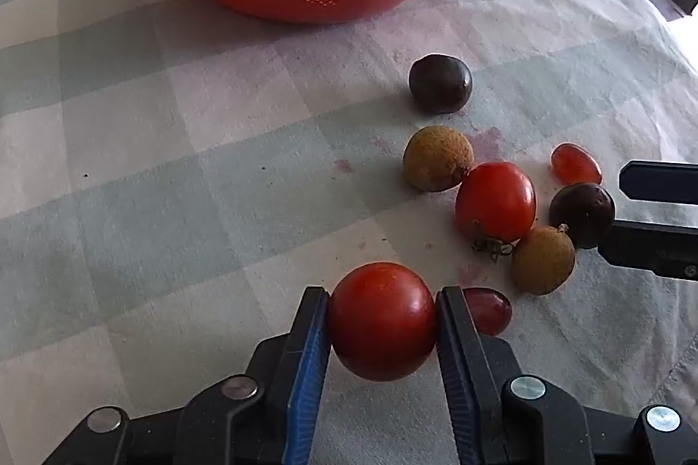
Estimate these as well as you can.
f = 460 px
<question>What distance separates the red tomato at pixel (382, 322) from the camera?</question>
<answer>Around 10.6cm</answer>
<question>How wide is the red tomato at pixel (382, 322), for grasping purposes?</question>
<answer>Around 2.7cm</answer>
